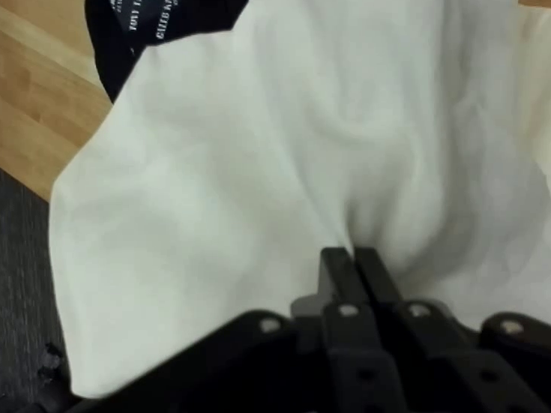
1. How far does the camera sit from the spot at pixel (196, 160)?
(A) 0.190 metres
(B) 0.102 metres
A
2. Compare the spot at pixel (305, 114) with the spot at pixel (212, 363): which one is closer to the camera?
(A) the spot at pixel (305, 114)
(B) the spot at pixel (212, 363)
B
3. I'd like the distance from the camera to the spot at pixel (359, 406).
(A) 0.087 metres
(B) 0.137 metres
A
